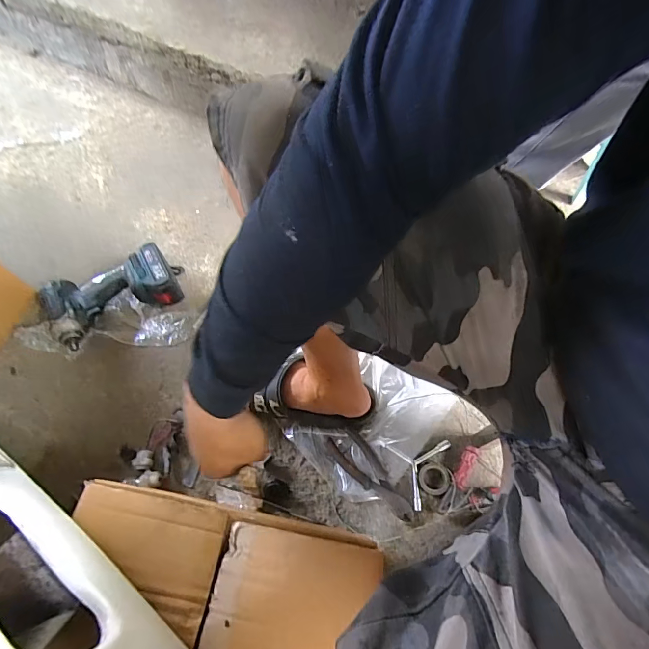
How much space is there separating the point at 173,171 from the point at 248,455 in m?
0.811

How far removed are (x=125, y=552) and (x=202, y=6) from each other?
1.248m

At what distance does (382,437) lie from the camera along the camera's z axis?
25.27 inches

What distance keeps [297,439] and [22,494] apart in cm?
36.7

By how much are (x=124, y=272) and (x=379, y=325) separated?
601 mm

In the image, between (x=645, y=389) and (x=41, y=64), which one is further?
(x=41, y=64)

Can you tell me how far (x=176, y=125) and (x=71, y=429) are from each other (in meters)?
0.804

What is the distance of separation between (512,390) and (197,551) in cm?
36.9

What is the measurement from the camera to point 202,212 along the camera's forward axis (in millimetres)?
884

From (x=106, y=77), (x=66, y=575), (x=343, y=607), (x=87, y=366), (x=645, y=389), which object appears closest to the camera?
(x=645, y=389)

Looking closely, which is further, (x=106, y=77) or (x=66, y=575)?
(x=106, y=77)

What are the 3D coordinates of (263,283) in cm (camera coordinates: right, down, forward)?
(-4.1, -2.8, 26.1)

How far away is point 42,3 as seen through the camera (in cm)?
102.7

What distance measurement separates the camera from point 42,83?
43.99 inches

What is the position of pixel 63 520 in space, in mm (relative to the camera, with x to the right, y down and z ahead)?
(-272, 204, 403)

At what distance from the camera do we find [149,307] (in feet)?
2.509

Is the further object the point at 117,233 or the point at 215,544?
the point at 117,233

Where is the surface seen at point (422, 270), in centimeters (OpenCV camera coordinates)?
(8.0, -4.5, 31.8)

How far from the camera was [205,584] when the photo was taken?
1.355 feet

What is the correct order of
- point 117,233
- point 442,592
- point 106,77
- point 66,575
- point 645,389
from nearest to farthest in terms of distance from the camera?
point 645,389, point 442,592, point 66,575, point 117,233, point 106,77

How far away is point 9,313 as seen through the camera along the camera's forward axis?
2.379ft

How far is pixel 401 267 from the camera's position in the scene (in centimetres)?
31.8

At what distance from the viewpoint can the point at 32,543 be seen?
0.361 metres
